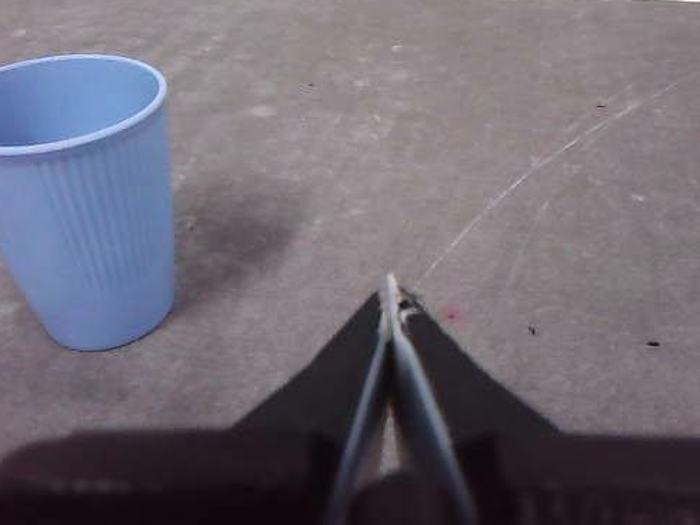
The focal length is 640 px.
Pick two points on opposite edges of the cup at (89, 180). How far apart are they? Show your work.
Real size ≈ 12.1 cm
Opposite edges: (21, 61), (166, 313)
Apparent size = √((166 − 21)² + (313 − 61)²) = 291 px
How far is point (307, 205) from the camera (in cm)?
37.2
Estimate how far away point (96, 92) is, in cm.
27.8
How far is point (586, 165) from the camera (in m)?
0.412
